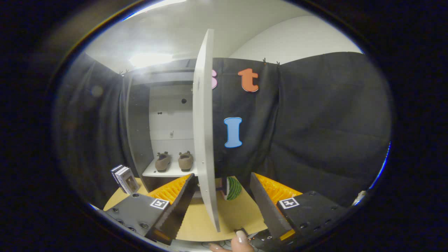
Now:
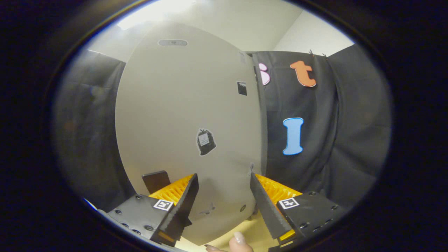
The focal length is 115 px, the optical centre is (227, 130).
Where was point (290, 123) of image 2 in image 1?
[230, 121]
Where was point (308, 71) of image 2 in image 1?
[253, 78]
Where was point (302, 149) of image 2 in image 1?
[242, 143]
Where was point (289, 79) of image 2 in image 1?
[234, 85]
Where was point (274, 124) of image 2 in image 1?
[217, 123]
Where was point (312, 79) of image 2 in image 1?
[255, 85]
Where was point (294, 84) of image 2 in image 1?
[237, 89]
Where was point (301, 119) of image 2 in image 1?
[239, 118]
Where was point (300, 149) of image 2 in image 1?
[239, 143]
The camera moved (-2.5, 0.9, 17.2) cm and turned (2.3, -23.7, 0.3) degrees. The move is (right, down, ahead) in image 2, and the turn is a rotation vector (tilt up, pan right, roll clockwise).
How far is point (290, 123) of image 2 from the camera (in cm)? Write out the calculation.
Same point in image 1: (230, 121)
Lens distortion: too large to triangulate
Depth by eye ≈ 71.9 cm
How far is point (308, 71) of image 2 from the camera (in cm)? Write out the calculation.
Same point in image 1: (253, 78)
Lens distortion: too large to triangulate
Depth by eye ≈ 60.4 cm
